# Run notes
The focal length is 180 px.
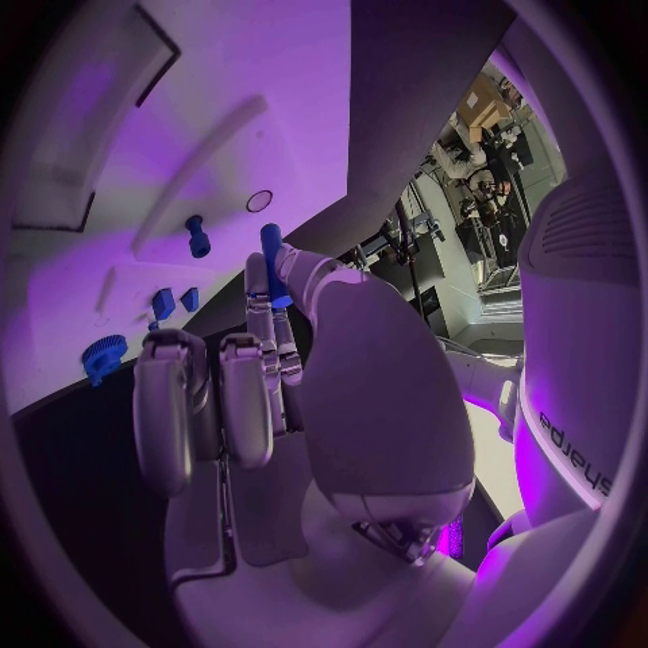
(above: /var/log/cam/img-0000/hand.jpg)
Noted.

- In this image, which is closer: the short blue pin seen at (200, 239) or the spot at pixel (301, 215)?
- The short blue pin seen at (200, 239), it seems.
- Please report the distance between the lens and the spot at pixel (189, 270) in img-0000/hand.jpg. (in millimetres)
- Depth: 140 millimeters.
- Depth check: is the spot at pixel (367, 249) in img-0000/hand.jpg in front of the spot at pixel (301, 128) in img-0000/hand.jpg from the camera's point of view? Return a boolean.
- false
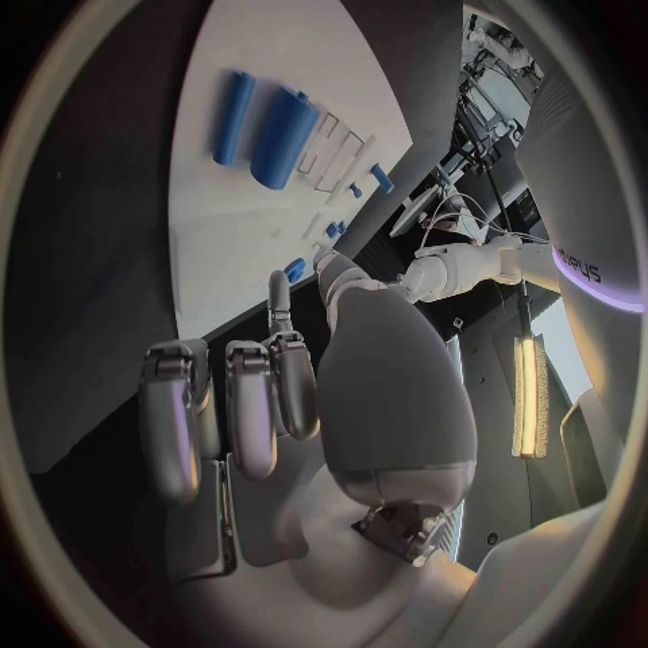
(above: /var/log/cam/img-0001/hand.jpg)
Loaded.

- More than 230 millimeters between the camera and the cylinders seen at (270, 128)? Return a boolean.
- false
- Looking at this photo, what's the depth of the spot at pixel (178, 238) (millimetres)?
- Maybe 121 millimeters.
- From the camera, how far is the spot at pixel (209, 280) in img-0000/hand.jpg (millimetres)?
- Roughly 186 millimeters.
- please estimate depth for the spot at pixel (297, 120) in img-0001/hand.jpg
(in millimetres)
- Estimated at 92 millimeters.
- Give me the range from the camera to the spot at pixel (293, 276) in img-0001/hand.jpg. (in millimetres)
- The depth is 366 millimeters.
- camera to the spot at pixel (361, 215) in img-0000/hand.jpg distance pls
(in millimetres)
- The depth is 330 millimeters.
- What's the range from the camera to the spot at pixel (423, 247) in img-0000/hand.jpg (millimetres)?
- 1289 millimeters.
